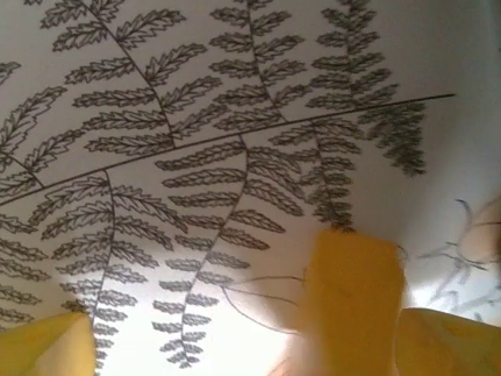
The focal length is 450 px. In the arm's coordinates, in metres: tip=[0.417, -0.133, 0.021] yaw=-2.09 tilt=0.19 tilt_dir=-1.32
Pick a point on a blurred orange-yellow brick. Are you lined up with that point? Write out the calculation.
Blurred orange-yellow brick: at (353, 286)
Where the gripper would land: (241, 320)
Error right in the picture ≈ 0.021 m
Error up in the picture ≈ 0.011 m
Picture right, in the arm's axes = (cos(yaw), sin(yaw)) = (cos(-2.09), sin(-2.09)) = (-0.496, -0.868)
Picture up, in the arm's axes = (-sin(yaw), cos(yaw)) = (0.868, -0.496)
Move = error right × picture right + error up × picture up = 0.021 × (-0.496, -0.868) + 0.011 × (0.868, -0.496) = (-0.001, -0.024) m
New position = tip + move = (0.417, -0.133) + (-0.001, -0.024) = (0.416, -0.157) m
Length of the move = √((-0.001)² + (-0.024)²) = 0.024 m
Lined up (within 0.02 m)? 0.024 ≥ 0.02, so no
